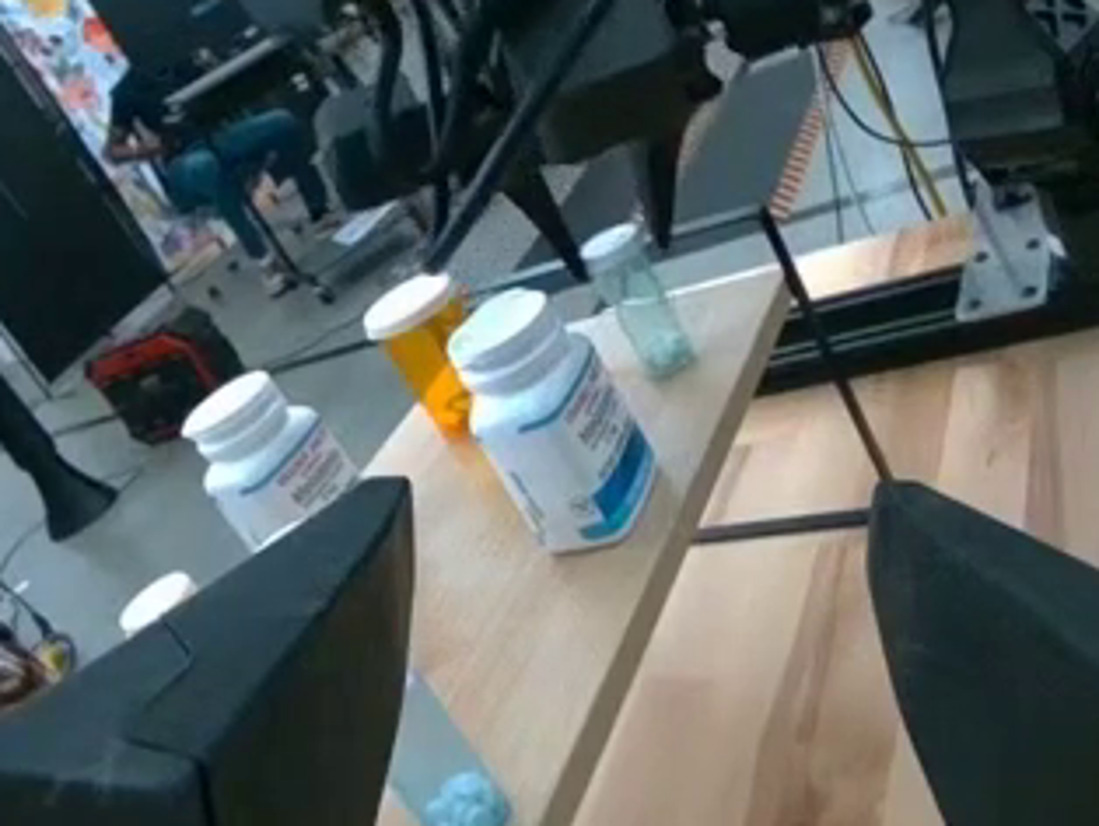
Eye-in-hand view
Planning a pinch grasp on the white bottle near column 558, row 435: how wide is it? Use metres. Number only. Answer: 0.049
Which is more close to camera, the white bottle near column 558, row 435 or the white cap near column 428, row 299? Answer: white bottle
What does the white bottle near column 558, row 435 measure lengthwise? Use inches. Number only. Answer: 3.6
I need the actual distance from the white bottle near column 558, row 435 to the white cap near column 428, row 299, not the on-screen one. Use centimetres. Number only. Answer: 15.2
